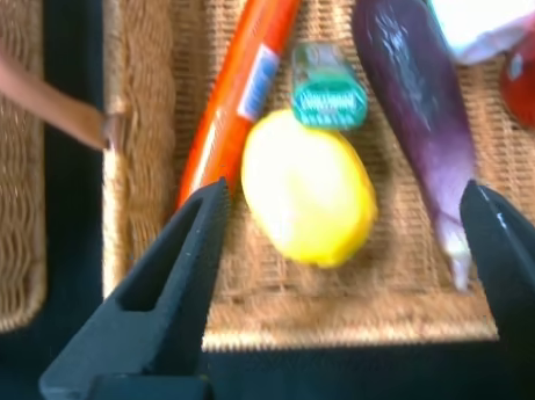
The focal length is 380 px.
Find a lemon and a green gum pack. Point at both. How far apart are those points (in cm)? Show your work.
Lemon: pixel (308, 187), depth ≈ 17.4 cm
Green gum pack: pixel (327, 94), depth ≈ 16.9 cm
Gap across the image ≈ 4.2 cm
Depth gap = 17.4 - 16.9 = 0.5 cm
Distance = √(gap across the image² + depth gap²) = √(4.2² + 0.5²) = 4.2 cm
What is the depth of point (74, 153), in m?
0.232
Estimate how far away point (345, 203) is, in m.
0.176
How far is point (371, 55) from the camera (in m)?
0.198
